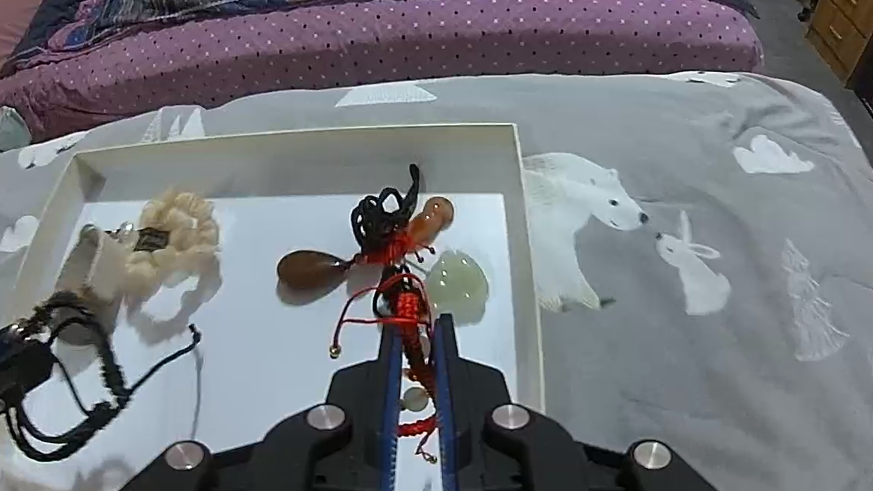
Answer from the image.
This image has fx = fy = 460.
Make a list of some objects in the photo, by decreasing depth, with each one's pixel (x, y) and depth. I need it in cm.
1. brown wooden pendant: [303, 270], 24.4 cm
2. green jade pendant: [456, 285], 22.9 cm

